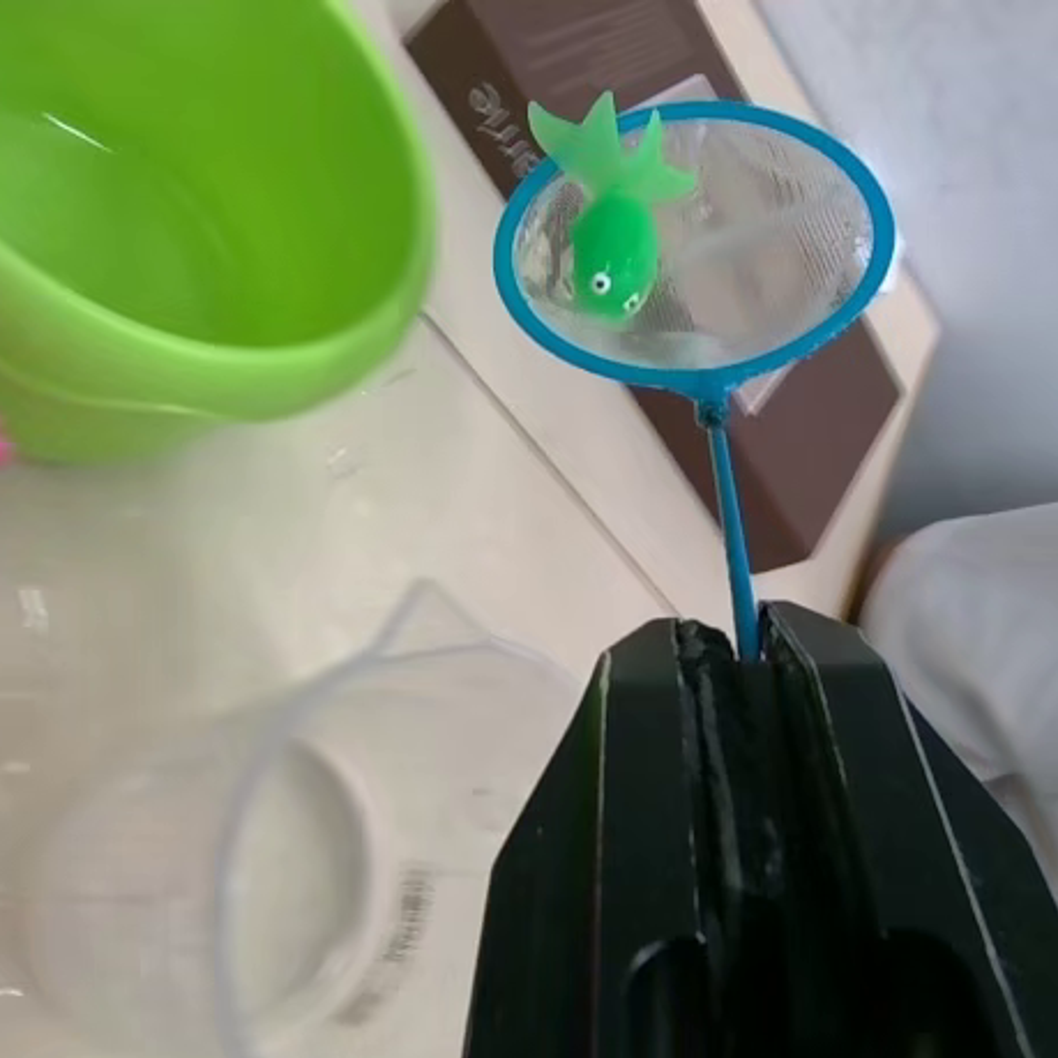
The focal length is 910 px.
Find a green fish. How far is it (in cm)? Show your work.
Location: (614, 236)
Edge pixels: (581, 212), (695, 182)
Span in pixels = √((695 - 581)² + (212 - 182)²) = 118 px
True span ≈ 2.2 cm
Depth = focal length · true span / span in pixels = 910 · 2.2 / 118 = 17.0 cm
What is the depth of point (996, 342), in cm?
65.3
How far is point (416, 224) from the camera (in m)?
0.198
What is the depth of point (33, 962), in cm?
18.9
